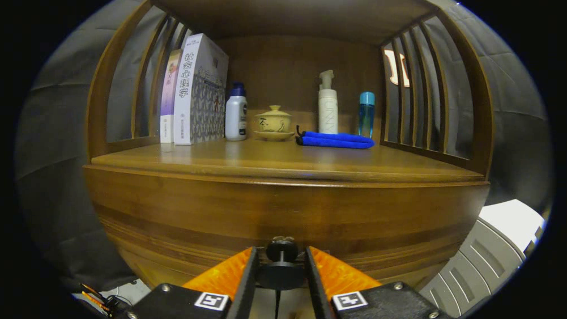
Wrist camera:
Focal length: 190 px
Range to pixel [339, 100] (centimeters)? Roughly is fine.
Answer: around 46 cm
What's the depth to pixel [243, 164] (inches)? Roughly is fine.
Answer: around 6 in
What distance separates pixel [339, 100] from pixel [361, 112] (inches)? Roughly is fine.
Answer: around 4 in
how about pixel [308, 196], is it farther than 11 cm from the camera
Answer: yes
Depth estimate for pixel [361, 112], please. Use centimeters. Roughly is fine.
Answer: around 39 cm
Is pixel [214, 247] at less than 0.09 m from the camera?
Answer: no
